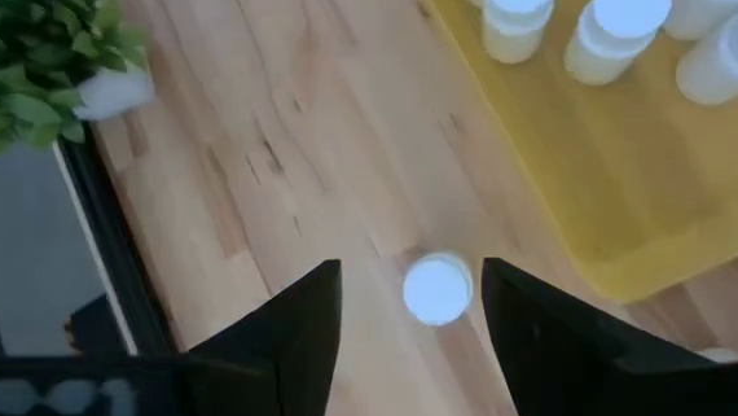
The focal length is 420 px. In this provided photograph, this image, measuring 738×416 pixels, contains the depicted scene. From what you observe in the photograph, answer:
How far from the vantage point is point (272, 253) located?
329 millimetres

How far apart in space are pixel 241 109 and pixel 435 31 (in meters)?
0.163

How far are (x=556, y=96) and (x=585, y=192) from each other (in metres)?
0.068

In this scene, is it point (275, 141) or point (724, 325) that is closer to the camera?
point (724, 325)

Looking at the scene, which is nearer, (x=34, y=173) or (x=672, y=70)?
(x=672, y=70)

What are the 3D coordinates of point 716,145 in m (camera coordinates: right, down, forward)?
(0.218, -0.039, 0.255)

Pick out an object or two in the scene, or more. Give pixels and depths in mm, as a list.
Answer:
- bottle [436,289]: 228 mm

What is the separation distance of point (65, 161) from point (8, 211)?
148.4cm

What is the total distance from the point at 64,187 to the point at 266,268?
200 millimetres

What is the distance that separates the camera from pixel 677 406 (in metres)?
0.044

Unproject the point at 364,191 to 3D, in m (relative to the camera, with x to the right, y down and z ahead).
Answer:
(-0.003, -0.013, 0.312)

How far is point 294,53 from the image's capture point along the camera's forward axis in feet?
1.081

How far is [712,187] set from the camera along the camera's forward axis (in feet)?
0.836

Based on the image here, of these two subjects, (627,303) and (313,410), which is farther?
(627,303)

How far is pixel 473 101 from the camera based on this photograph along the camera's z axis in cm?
29.4

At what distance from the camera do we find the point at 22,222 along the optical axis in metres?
1.450

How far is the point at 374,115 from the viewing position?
312 millimetres

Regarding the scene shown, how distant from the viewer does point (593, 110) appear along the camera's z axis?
27.4cm
